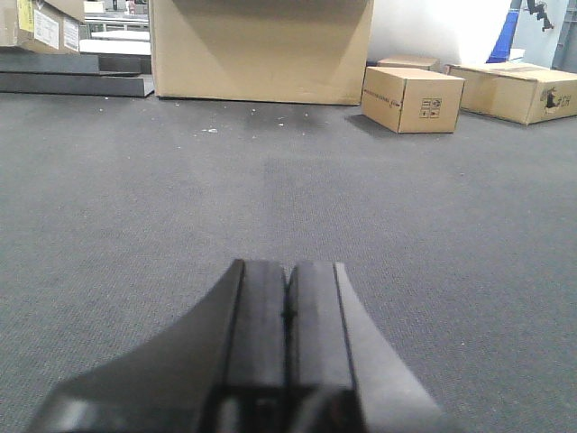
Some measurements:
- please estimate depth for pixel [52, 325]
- 29.0 centimeters
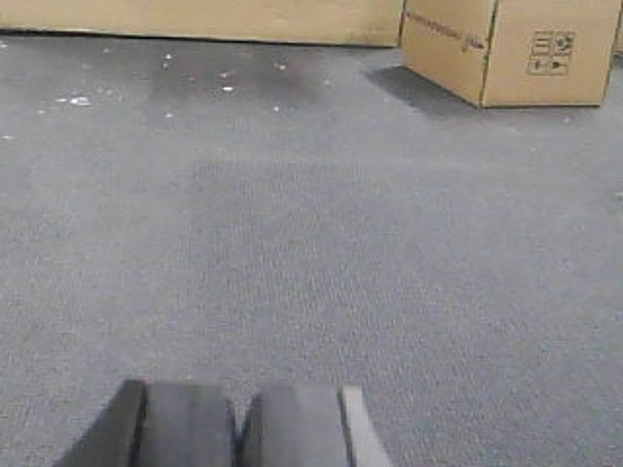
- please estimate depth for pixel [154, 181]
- 57.6 centimeters
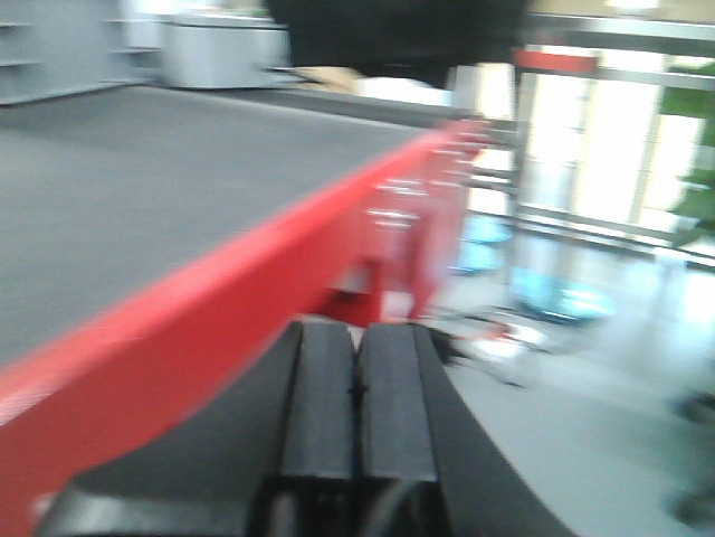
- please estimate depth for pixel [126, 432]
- 34.2 centimeters
